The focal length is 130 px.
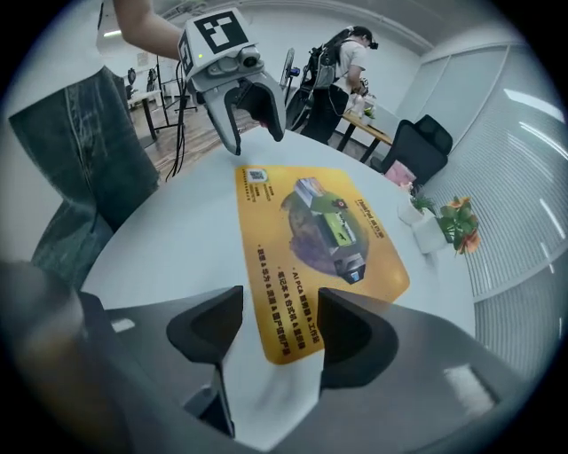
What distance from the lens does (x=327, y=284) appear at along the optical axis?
14.3 centimetres

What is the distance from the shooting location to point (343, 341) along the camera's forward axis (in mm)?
68

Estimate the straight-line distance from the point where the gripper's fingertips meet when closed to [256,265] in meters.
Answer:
0.04

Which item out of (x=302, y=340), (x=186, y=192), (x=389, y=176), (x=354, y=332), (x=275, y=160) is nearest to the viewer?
(x=354, y=332)

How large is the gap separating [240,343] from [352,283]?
0.14 m

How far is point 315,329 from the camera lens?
0.374 ft

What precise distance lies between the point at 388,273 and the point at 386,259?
24mm

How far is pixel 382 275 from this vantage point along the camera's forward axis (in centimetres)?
16.3

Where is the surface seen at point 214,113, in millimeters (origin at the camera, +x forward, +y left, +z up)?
(127, 85, 136)

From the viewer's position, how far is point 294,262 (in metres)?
0.15

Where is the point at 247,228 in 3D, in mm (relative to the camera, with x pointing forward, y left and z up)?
(162, 44, -6)

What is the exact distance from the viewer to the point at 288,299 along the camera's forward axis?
12.7 cm

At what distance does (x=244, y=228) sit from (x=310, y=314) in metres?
0.12

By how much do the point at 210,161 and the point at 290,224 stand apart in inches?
7.46

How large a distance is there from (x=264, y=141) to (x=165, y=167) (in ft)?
5.53

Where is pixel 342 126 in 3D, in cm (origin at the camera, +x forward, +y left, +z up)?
(256.8, -138.5, 227.1)

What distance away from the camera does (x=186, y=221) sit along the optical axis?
14.9 centimetres

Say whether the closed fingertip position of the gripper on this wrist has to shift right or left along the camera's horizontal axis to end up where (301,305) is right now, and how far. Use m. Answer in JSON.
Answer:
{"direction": "right", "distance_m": 0.026}

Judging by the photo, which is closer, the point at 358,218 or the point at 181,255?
the point at 181,255

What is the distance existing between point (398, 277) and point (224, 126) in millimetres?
333

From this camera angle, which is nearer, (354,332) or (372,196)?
(354,332)

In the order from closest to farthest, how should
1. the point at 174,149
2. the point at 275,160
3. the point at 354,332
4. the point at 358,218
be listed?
1. the point at 354,332
2. the point at 358,218
3. the point at 275,160
4. the point at 174,149

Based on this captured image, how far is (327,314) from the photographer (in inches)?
3.62

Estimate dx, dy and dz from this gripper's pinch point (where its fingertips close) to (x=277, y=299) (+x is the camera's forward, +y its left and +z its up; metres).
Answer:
(0.019, -0.001, -0.024)

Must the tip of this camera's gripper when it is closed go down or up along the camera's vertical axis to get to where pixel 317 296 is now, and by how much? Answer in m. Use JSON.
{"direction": "down", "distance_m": 0.027}

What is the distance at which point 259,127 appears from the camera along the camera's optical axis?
0.34 metres

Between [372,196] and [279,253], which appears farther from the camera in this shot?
[372,196]
